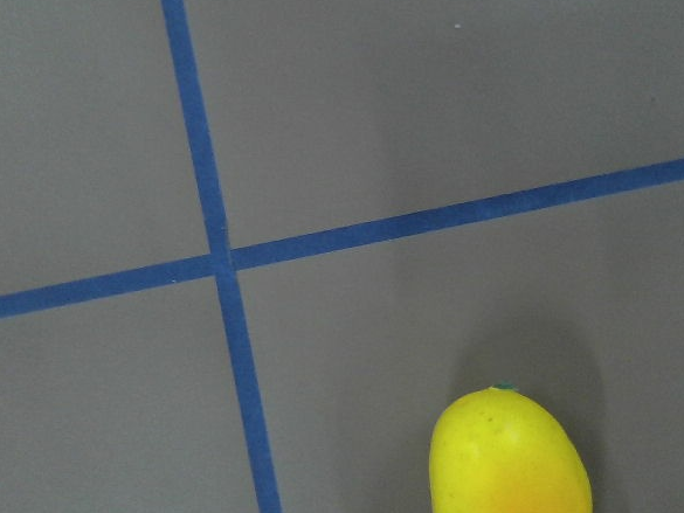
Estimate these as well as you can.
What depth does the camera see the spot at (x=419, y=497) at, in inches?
Looks like 10 in.
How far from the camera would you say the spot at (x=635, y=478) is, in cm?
25 cm from the camera.
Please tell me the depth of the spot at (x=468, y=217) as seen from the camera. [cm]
It's 25 cm away.
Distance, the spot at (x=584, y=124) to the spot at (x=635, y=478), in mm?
~166 mm
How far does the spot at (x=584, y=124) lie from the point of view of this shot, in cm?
It's about 25 cm away.
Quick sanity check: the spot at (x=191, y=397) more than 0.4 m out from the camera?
Nope
